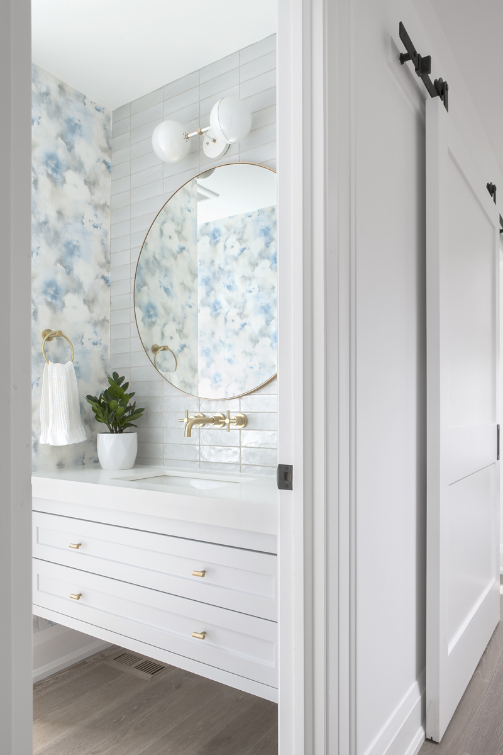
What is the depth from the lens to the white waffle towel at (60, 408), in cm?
214.3
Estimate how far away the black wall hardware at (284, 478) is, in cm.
109.9
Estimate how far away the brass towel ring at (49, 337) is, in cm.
222.7
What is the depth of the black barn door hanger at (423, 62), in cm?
148.3
